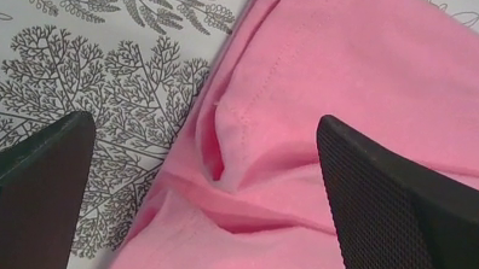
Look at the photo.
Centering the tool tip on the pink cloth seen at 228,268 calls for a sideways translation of 1.2cm right.
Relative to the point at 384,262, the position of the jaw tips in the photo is higher.
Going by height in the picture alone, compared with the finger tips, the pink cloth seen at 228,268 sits lower.
